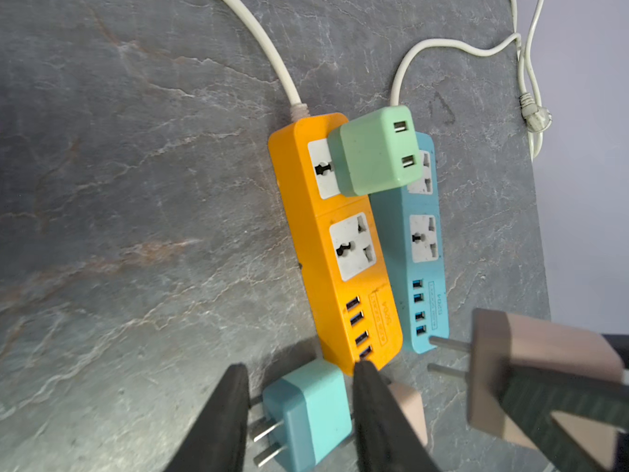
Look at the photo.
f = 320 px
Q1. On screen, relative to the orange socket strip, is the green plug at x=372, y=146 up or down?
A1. up

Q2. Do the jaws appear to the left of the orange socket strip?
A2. yes

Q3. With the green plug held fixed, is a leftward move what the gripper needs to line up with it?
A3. no

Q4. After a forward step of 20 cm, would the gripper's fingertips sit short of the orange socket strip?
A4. no

